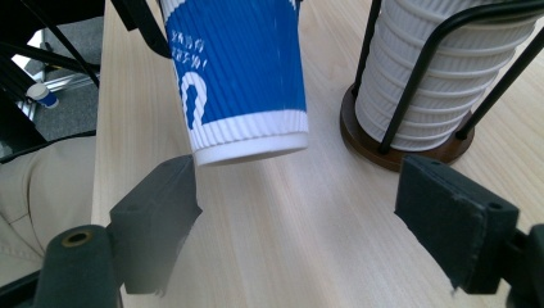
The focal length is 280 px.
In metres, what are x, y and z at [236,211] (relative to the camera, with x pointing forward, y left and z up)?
(0.217, 0.027, -0.045)

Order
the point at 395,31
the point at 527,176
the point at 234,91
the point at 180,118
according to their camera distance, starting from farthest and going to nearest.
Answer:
1. the point at 180,118
2. the point at 527,176
3. the point at 395,31
4. the point at 234,91

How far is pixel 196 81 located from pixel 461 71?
13.8 cm

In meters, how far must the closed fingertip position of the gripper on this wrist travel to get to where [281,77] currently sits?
0.039

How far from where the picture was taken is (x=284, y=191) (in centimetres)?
22.2

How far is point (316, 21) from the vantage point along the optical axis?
0.330m

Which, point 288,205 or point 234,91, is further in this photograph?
point 288,205

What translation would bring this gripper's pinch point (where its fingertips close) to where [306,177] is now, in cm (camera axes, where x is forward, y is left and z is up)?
(11.4, -1.9, -1.3)

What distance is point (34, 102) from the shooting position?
1268 mm

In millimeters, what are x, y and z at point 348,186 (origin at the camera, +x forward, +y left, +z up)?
(219, -60, -26)

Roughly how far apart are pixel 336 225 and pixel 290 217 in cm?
3.4

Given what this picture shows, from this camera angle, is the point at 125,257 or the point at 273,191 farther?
the point at 273,191

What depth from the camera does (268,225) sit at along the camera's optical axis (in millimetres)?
209

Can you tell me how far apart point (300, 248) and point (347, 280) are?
0.120ft

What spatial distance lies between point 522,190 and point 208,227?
0.774ft

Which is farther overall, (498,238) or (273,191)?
(273,191)

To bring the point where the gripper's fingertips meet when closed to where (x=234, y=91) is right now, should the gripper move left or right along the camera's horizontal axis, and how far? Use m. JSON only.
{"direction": "left", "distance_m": 0.024}

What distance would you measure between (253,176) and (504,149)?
8.05 inches

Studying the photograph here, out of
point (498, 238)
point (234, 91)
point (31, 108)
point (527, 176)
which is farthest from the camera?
point (31, 108)

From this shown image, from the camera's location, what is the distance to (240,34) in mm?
112

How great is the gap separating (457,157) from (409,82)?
0.094m

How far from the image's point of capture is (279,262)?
0.195 meters

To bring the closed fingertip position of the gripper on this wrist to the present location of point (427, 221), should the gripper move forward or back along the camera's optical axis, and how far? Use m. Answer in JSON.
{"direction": "back", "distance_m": 0.030}

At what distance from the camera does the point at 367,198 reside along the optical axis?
21.2 cm

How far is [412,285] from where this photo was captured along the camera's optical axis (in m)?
0.180

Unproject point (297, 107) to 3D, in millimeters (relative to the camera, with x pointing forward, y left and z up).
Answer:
(124, -11, 20)

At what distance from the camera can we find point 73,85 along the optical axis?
1.333 m
